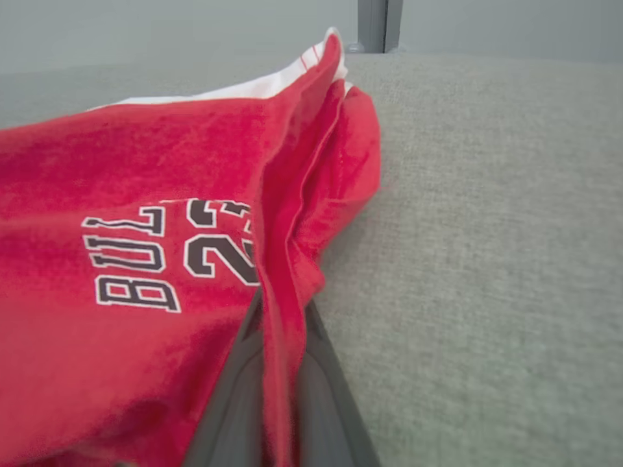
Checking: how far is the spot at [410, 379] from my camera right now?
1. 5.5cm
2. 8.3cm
2
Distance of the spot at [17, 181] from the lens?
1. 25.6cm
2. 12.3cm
2
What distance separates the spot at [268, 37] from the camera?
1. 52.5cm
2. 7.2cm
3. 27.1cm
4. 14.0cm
1
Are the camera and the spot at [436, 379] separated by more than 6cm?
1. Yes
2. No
1
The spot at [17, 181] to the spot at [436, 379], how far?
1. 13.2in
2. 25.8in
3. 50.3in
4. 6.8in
4
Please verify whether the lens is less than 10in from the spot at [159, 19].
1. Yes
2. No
2
